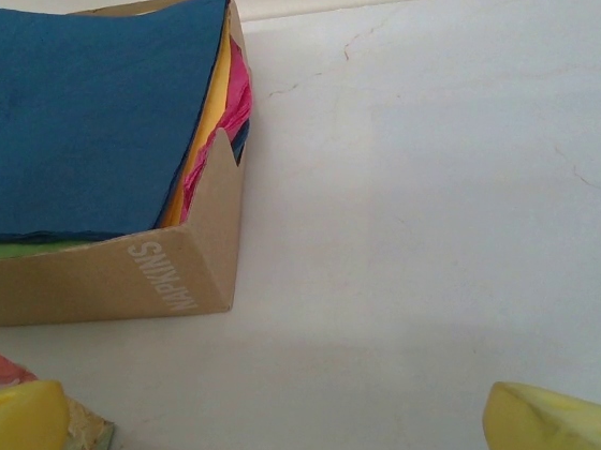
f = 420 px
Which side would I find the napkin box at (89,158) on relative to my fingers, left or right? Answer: Left.
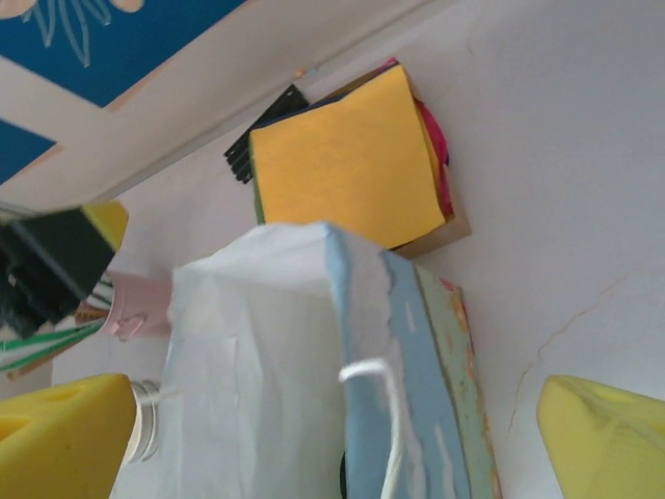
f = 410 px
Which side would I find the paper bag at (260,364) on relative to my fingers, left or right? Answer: Left.
